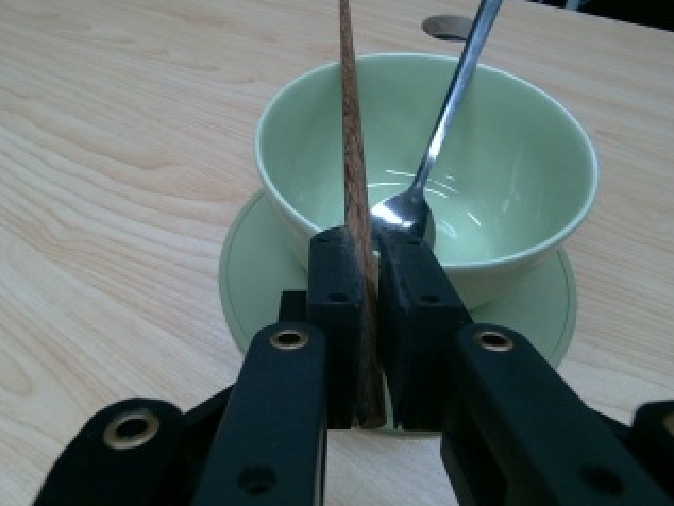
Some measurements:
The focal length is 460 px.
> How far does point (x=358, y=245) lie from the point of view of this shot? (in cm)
10.0
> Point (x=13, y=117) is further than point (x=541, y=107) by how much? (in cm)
10.7
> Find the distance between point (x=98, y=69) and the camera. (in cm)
33.2
